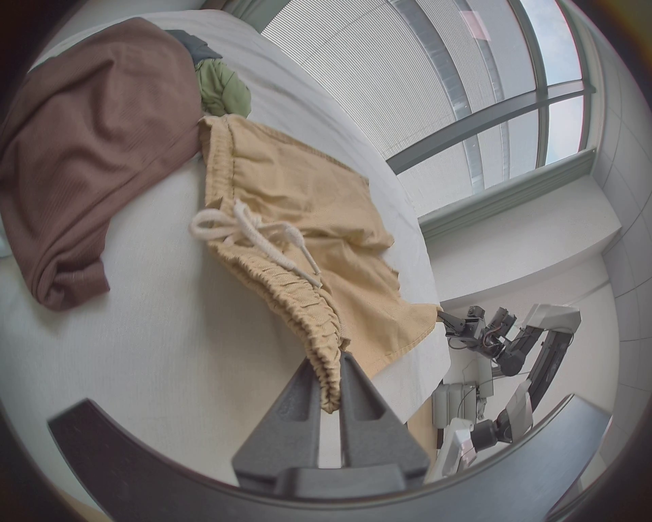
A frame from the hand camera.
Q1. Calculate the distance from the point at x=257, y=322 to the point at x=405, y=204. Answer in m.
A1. 1.202 meters

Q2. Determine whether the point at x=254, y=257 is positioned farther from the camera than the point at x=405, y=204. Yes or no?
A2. no

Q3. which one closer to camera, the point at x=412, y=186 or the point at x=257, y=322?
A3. the point at x=257, y=322

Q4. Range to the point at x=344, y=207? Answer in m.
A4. 0.334 meters

